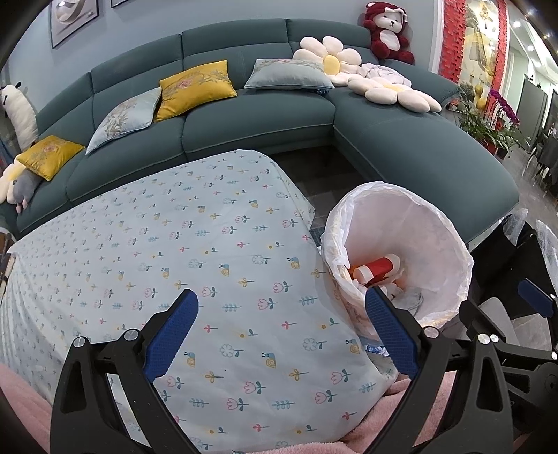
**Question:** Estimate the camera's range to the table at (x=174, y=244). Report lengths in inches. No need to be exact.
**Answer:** 13 inches

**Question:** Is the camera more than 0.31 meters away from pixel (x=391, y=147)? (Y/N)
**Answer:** Y

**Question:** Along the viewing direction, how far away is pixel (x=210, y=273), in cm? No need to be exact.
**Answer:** 29 centimeters

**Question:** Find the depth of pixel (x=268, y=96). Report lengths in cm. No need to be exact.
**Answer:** 88 centimeters

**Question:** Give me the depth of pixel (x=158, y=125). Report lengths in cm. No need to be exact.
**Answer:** 82 centimeters

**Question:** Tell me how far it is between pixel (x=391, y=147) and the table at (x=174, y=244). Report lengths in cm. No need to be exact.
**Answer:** 69 centimeters

